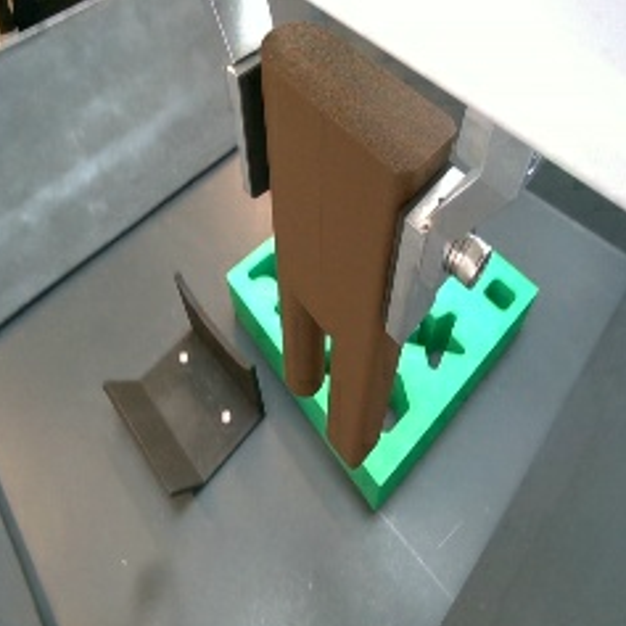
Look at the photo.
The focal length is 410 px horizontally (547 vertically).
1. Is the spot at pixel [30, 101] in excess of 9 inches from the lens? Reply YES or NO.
YES
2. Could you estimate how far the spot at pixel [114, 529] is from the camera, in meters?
0.374 meters
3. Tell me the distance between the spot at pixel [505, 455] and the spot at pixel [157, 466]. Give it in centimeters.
32.3 centimeters
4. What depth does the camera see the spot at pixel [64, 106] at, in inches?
20.5 inches
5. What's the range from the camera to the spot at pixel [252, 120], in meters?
0.141 meters
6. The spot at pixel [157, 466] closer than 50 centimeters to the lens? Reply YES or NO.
YES
